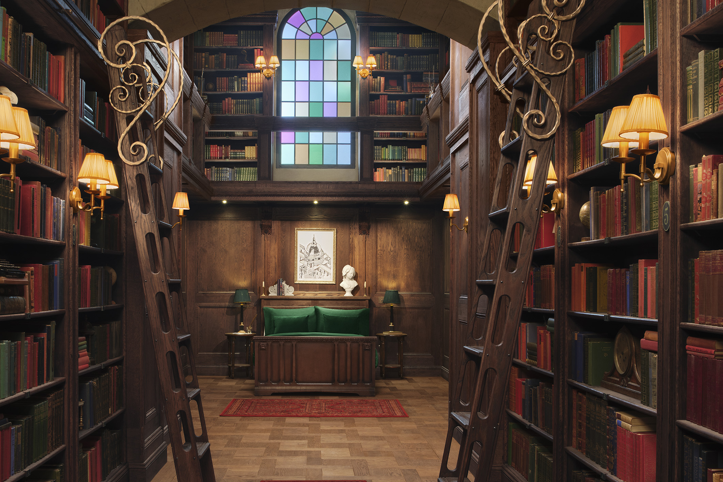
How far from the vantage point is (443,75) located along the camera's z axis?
29.0 ft

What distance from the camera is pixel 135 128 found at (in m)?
3.46

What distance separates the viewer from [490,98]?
185 inches

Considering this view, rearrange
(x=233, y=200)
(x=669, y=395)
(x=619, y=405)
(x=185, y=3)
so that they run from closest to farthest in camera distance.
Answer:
(x=669, y=395) → (x=619, y=405) → (x=185, y=3) → (x=233, y=200)

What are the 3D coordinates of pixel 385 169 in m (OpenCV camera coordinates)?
(0.36, -1.10, 9.78)

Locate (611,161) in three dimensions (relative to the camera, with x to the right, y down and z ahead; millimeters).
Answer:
(1043, -330, 2708)

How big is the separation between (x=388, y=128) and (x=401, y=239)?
175 cm

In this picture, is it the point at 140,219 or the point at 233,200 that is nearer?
the point at 140,219

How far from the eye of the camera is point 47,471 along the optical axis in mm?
3098

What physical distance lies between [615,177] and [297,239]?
686cm

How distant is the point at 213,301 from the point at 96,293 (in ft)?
19.0

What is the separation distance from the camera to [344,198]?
9365 millimetres

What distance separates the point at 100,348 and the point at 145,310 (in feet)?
1.80

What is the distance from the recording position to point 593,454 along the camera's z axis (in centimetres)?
312

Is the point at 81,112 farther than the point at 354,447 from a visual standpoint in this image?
No

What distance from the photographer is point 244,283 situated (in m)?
9.68

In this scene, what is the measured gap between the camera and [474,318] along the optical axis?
413cm

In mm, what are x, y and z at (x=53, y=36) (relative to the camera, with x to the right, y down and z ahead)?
(-1677, -1112, 3304)

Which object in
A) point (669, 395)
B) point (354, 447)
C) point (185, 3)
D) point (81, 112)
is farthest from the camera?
point (354, 447)

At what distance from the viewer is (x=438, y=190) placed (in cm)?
872

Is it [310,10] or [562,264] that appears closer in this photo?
[562,264]

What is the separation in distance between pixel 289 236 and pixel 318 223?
49 centimetres

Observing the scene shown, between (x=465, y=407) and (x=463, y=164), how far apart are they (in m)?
2.85
